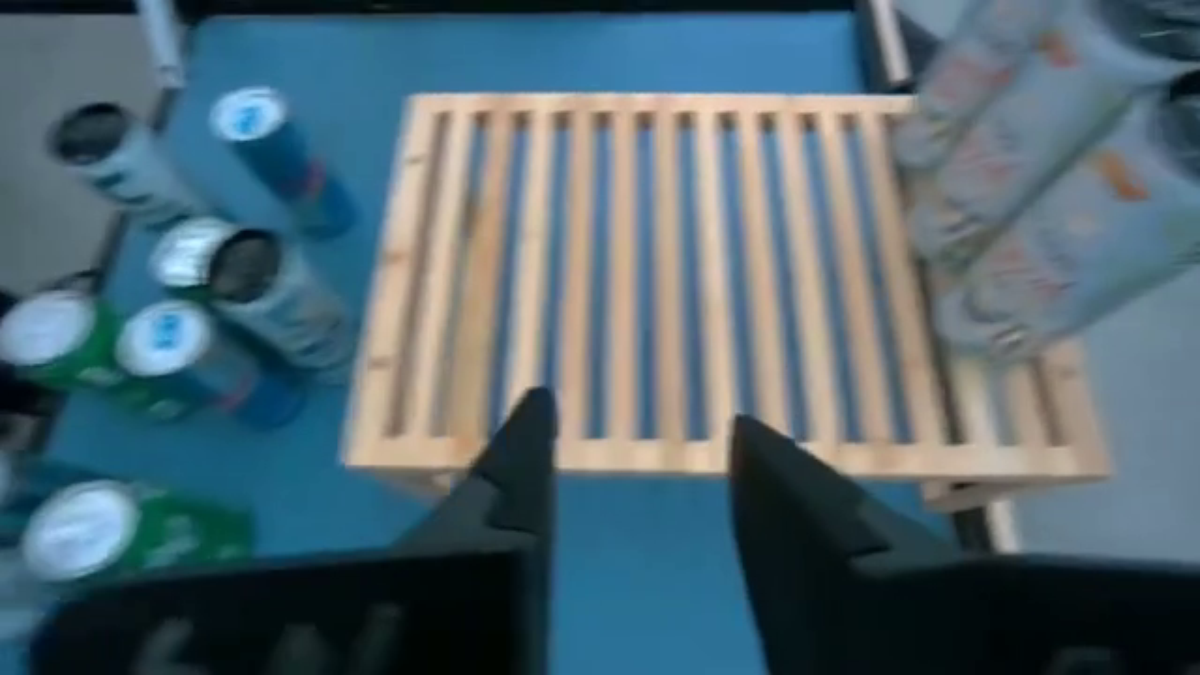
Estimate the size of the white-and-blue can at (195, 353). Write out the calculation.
Physical span ≈ 13.9 cm
Edges: (128, 322), (303, 403)
Span in the image = √((303 − 128)² + (403 − 322)²) = 193 px
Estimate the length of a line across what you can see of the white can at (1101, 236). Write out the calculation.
Physical span ≈ 5.4 cm
Edges: (1053, 187), (1151, 287)
Span in the image = √((1151 − 1053)² + (287 − 187)²) = 140 px
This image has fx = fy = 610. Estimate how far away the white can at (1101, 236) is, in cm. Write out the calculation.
Depth = focal length × physical span / span in the image = 610 × 5.4 / 140 = 23.5 cm
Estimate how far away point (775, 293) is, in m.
0.34
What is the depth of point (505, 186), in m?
0.38
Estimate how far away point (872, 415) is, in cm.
31.1
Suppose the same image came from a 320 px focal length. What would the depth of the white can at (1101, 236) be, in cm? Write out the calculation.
Depth = focal length × physical span / span in the image = 320 × 5.4 / 140 = 12.3 cm
